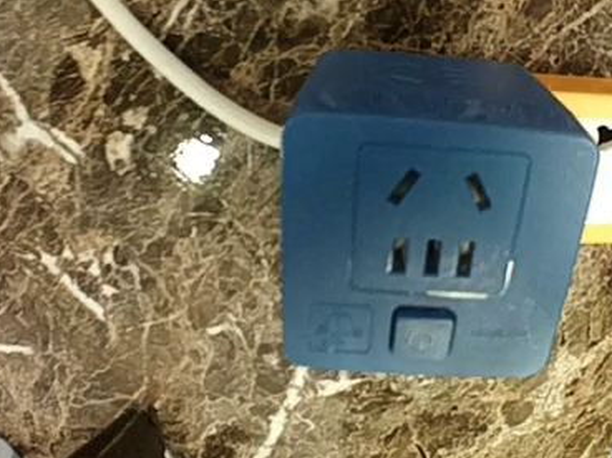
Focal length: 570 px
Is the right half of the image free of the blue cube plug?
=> No
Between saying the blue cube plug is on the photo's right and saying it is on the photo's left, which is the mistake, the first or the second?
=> The second
